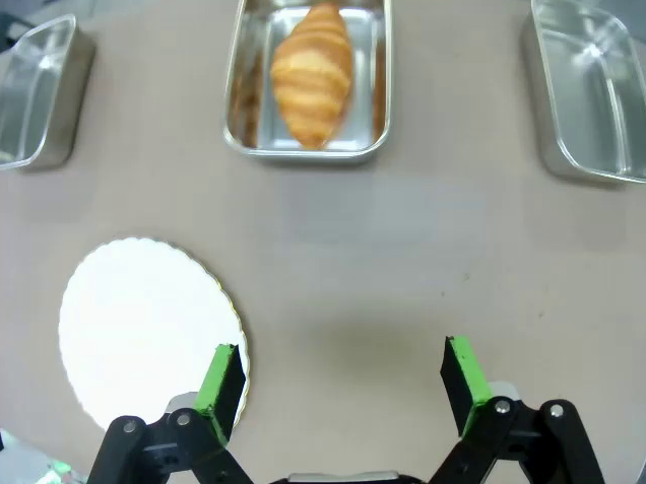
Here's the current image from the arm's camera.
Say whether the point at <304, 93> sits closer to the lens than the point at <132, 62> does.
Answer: Yes
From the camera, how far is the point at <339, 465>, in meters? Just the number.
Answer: 0.296
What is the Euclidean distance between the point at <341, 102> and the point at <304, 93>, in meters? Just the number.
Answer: 0.034
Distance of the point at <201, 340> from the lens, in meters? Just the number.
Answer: 0.304
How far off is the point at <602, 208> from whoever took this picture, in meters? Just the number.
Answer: 0.281
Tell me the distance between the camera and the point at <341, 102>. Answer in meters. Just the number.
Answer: 0.288
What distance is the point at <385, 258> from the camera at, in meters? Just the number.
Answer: 0.301
